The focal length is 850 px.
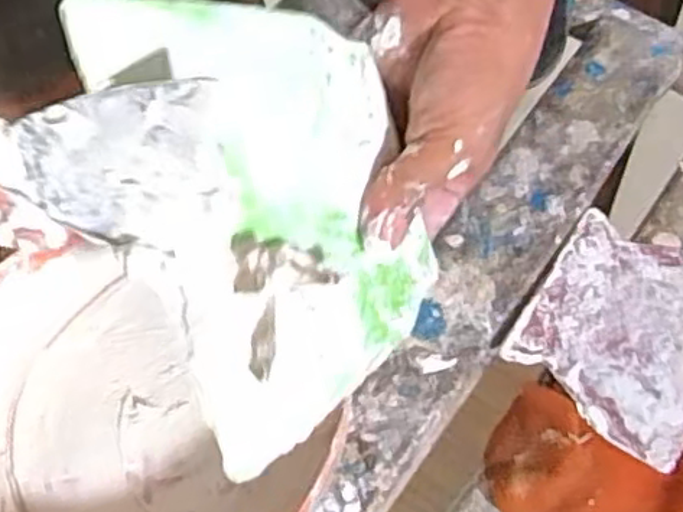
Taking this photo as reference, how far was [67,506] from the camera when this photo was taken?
46.3cm

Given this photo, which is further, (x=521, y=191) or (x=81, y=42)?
(x=521, y=191)

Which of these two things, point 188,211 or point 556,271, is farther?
point 556,271

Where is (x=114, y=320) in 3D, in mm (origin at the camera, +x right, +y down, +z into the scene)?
(-126, 36, 496)

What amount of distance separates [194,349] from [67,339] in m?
0.224

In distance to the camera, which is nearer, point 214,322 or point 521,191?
point 214,322

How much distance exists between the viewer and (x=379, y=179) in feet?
1.170

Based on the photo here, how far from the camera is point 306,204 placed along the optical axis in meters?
0.336

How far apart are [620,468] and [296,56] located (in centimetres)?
26.5

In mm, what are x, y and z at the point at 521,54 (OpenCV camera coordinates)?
(75, -84, 346)

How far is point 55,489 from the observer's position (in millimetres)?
468

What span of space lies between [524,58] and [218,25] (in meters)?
0.126

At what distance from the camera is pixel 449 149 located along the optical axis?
34.4 centimetres

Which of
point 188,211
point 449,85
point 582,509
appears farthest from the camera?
point 582,509

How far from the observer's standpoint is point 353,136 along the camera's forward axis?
360mm

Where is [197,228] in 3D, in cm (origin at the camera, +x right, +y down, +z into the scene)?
(-4.7, -0.9, 28.5)

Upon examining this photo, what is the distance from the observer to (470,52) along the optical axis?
0.341 meters

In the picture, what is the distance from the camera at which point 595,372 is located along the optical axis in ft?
1.473

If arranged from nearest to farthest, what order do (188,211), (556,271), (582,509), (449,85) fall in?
(188,211) < (449,85) < (582,509) < (556,271)

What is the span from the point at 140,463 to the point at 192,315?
20.5 cm

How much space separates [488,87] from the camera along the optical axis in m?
0.340

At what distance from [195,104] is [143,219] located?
45mm

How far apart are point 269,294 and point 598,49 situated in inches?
13.17
